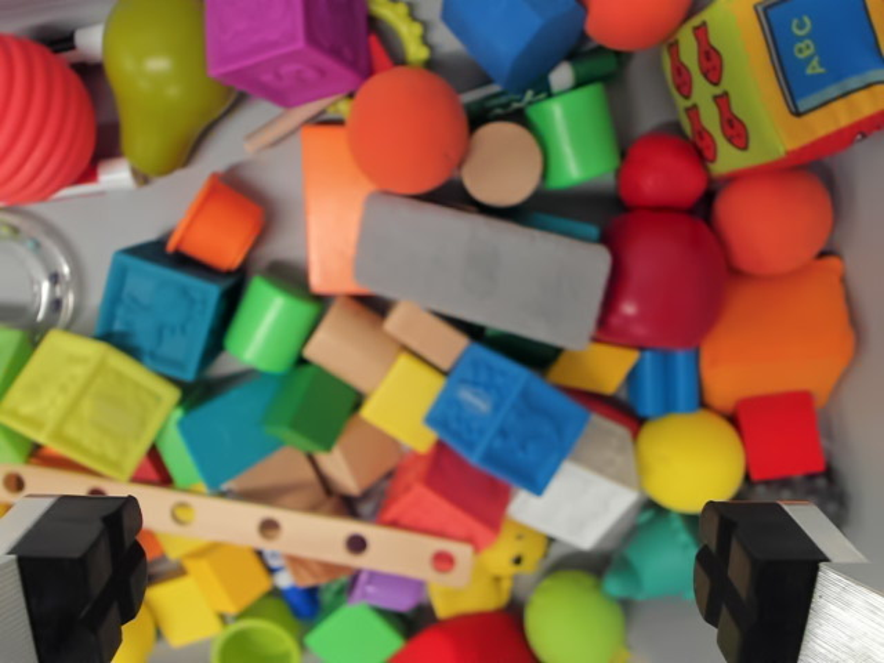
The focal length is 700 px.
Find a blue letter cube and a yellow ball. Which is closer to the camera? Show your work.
Blue letter cube: pixel (507, 420), depth ≈ 34.6 cm
Yellow ball: pixel (688, 455), depth ≈ 39.6 cm
Depths: 34.6 < 39.6
Closer to the camera: blue letter cube
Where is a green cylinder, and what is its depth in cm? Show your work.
Position in the image: (572, 125)
Edges: (564, 94), (586, 180)
Size in the image = sqrt((586 - 564)^2 + (180 - 94)^2) = 89 px
Physical size ≈ 4.4 cm
Distance from the camera = focal length * physical size / size in the image = 700 * 4.4 / 89 = 34.6 cm
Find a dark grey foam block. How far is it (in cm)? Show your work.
Position in the image: (532, 283)
Edges: (359, 240), (602, 301)
Size in the image = sqrt((602 - 359)^2 + (301 - 240)^2) = 251 px
Physical size ≈ 12.6 cm
Distance from the camera = focal length * physical size / size in the image = 700 * 12.6 / 251 = 35.1 cm
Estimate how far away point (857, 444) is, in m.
0.406
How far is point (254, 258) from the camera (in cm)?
41.1
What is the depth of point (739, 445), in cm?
40.6
